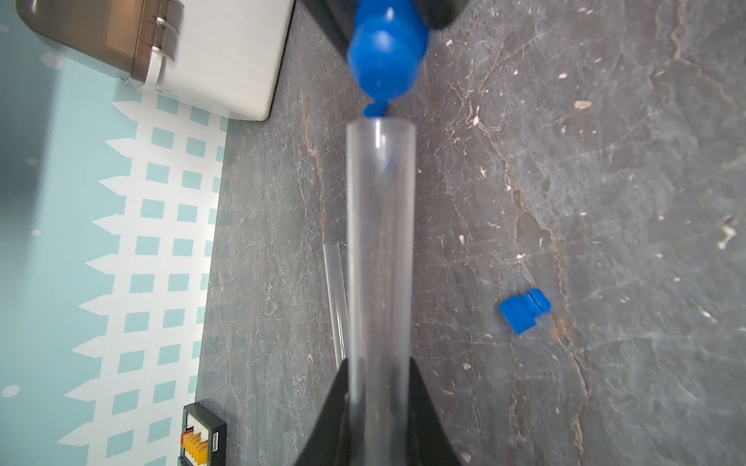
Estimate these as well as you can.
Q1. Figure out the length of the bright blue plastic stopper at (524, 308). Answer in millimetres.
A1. 21 mm

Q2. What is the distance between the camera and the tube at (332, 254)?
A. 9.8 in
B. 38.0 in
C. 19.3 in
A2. A.

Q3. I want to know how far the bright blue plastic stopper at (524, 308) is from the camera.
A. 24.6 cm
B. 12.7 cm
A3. B.

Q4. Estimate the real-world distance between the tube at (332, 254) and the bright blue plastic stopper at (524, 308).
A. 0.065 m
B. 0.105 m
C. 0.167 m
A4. C.

